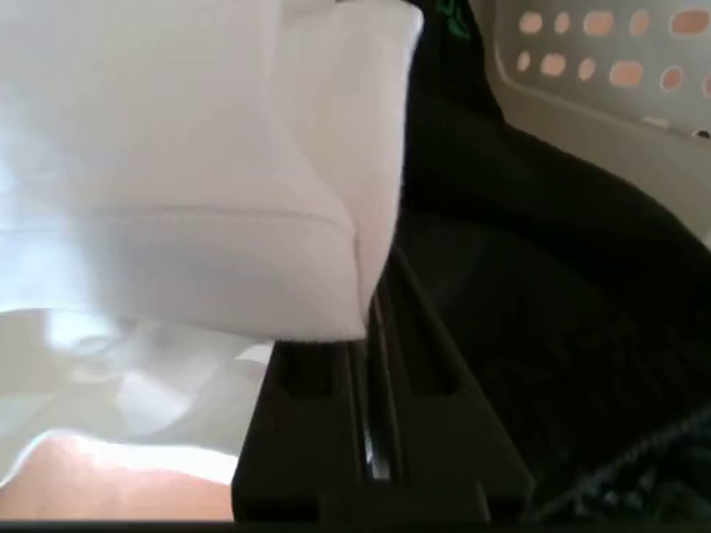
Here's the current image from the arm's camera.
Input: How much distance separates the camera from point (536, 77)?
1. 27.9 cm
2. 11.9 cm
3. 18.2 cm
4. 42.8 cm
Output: 4. 42.8 cm
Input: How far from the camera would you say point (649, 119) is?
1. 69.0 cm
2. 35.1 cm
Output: 2. 35.1 cm
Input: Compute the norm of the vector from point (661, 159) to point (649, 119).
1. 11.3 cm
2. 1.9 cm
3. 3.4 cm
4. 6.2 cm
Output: 3. 3.4 cm
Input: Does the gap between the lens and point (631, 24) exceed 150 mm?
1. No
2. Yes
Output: 2. Yes
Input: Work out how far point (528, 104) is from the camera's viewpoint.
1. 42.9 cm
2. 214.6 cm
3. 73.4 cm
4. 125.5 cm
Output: 1. 42.9 cm
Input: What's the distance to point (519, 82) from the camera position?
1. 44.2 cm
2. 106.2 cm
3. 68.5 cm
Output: 1. 44.2 cm
